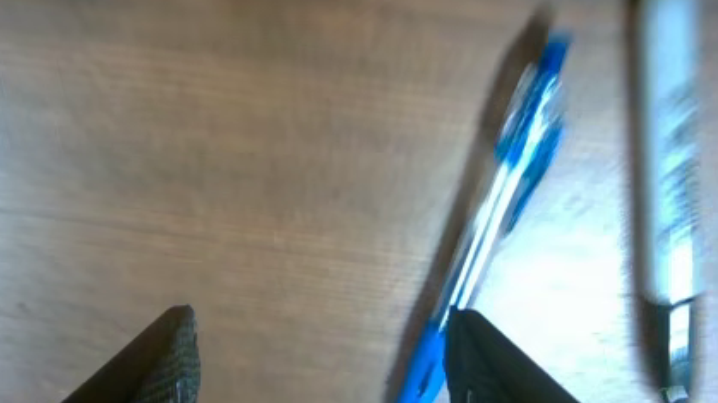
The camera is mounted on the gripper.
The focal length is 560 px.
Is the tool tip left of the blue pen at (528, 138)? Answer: Yes
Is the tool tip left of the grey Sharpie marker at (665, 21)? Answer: Yes
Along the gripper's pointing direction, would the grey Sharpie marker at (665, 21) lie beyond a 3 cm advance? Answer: Yes
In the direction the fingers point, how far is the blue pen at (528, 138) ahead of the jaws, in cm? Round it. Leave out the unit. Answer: 5
